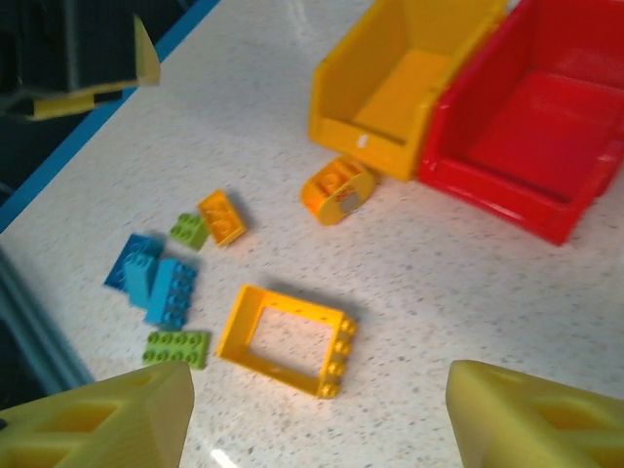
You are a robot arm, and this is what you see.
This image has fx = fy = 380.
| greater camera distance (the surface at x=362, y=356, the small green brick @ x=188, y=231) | the small green brick @ x=188, y=231 |
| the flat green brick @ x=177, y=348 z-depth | 34.8 cm |
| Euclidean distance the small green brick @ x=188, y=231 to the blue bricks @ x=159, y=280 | 5.8 cm |
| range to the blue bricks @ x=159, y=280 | 36.2 cm |
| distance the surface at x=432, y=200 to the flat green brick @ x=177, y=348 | 26.6 cm |
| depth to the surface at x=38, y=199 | 55.3 cm |
